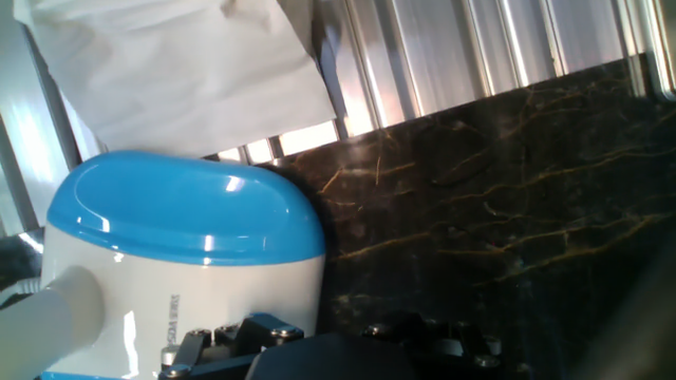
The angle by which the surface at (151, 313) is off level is 0°.
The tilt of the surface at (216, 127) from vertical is 68°.
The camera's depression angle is 82°.
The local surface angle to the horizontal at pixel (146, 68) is 45°.
